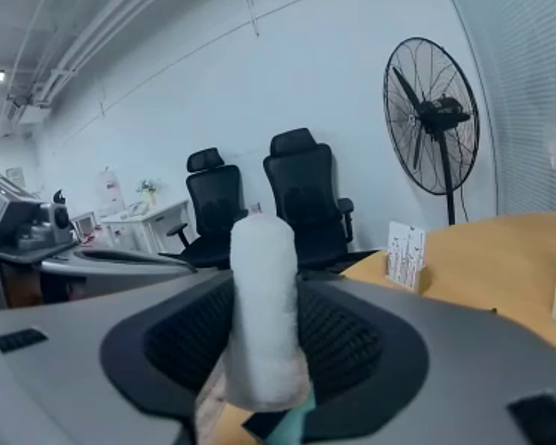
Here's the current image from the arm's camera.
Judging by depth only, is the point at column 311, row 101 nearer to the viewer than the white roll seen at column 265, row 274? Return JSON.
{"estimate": false}

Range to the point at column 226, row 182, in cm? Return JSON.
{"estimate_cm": 198}

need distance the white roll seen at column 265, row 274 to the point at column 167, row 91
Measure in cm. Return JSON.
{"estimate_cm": 254}

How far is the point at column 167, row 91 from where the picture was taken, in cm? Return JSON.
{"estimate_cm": 191}

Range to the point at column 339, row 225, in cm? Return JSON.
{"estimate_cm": 162}

